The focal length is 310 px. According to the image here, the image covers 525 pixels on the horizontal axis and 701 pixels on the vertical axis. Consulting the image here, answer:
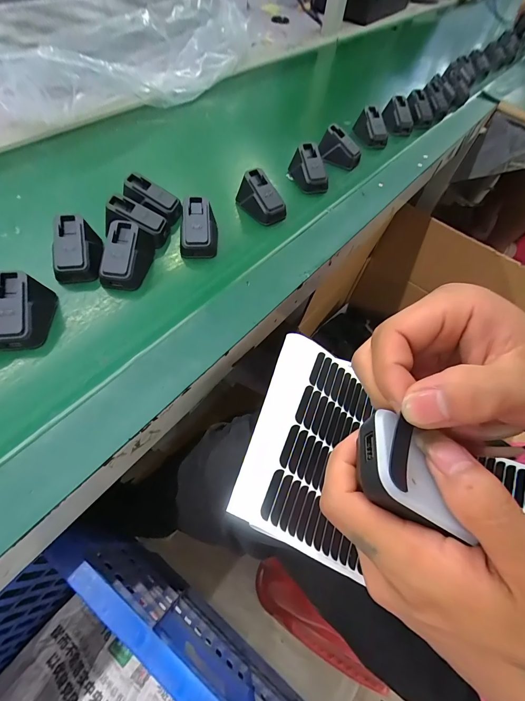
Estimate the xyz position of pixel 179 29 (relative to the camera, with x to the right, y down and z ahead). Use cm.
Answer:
(-16.1, -62.0, 60.0)

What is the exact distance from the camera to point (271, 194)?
1.308 ft

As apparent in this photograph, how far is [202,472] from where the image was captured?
0.930 ft

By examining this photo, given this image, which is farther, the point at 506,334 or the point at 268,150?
the point at 268,150

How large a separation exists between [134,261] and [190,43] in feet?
1.976

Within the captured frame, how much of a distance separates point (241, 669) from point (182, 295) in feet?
1.752

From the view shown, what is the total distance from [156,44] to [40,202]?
39.6cm

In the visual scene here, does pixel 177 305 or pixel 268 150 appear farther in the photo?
pixel 268 150

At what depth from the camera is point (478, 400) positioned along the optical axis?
0.404ft

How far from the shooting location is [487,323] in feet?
0.469

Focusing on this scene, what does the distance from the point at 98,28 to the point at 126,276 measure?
51.0 centimetres

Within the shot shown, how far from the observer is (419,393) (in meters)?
0.132

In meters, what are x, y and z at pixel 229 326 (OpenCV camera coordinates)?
(-0.034, -0.025, 0.317)

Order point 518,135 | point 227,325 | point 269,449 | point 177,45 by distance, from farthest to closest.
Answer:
point 518,135 → point 177,45 → point 227,325 → point 269,449

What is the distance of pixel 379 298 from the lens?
0.976m

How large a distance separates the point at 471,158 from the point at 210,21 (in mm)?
648

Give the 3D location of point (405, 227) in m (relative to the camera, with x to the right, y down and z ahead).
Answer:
(0.357, -0.307, 0.773)

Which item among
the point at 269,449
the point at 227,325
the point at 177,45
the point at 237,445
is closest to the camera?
the point at 269,449

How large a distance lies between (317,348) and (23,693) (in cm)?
62.1

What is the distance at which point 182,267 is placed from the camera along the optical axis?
1.187 feet

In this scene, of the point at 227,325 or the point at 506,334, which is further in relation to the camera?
the point at 227,325

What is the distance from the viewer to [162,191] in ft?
1.298

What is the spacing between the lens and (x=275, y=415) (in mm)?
261
